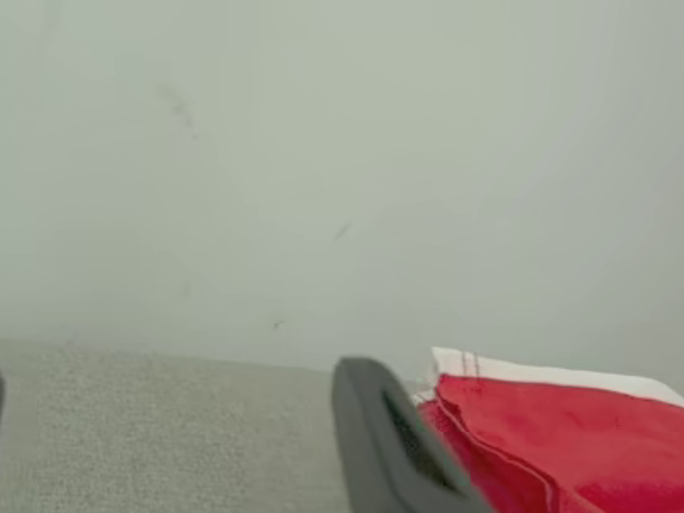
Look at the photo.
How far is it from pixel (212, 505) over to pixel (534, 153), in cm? It comes to 49.9cm.
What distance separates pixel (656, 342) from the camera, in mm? Roughly 856mm.
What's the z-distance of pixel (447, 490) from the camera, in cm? Depth: 8.4cm.
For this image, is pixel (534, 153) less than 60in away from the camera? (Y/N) Y
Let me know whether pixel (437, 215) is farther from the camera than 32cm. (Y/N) Y
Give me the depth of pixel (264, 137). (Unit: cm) 63.8cm or so.
